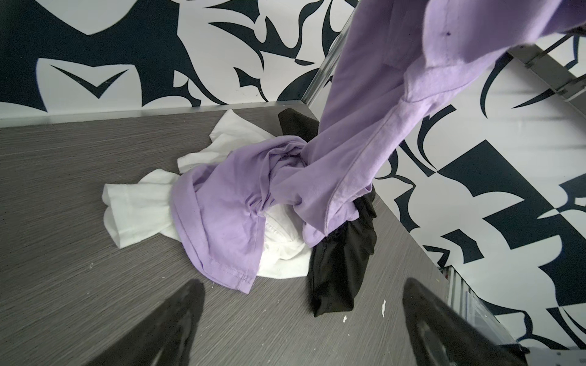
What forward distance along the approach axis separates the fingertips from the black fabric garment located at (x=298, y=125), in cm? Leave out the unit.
41.0
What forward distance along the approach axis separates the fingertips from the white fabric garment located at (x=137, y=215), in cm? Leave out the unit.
15.8
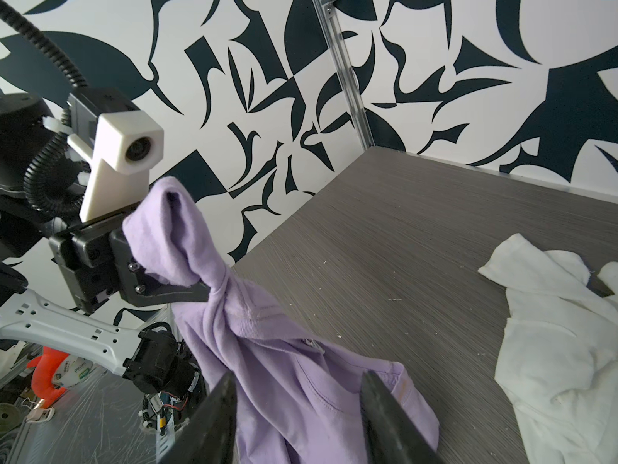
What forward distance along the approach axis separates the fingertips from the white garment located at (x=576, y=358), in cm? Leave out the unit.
12.6
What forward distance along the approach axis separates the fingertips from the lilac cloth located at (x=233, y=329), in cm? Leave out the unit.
8.4
